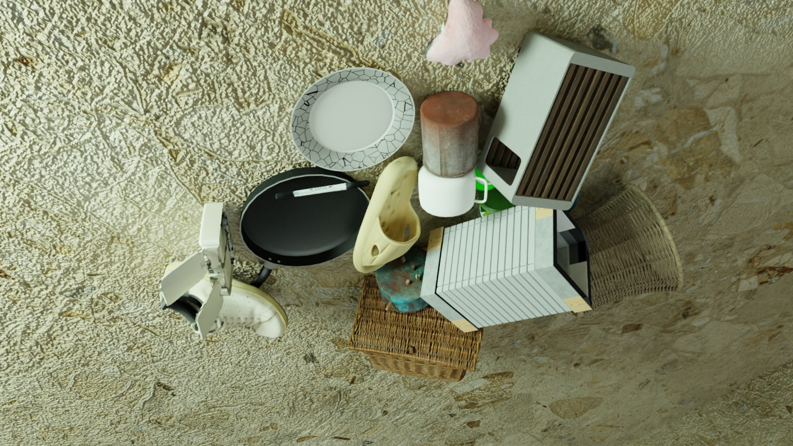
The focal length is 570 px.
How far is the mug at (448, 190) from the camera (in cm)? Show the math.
Opposite edges: (418, 191), (488, 191)
Actual span parallel to the image plane ≈ 11.5 cm
Span in pixels = 488 - 418 = 70 px
Distance from the camera = focal length · actual span / span in pixels = 570 · 11.5 / 70 = 93.6 cm
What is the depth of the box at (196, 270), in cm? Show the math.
Opposite edges: (222, 203), (162, 308)
Actual span parallel to the image plane ≈ 19.2 cm
Span in pixels = √((222 - 162)² + (308 - 203)²) = 121 px
Distance from the camera = focal length · actual span / span in pixels = 570 · 19.2 / 121 = 90.4 cm
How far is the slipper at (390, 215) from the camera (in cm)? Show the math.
Opposite edges: (409, 156), (366, 273)
Actual span parallel to the image plane ≈ 21.6 cm
Span in pixels = √((409 - 366)² + (273 - 156)²) = 125 px
Distance from the camera = focal length · actual span / span in pixels = 570 · 21.6 / 125 = 98.5 cm
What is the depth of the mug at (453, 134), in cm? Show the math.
Opposite edges: (449, 90), (449, 178)
Actual span parallel to the image plane ≈ 13.6 cm
Span in pixels = 178 - 90 = 88 px
Distance from the camera = focal length · actual span / span in pixels = 570 · 13.6 / 88 = 88.1 cm
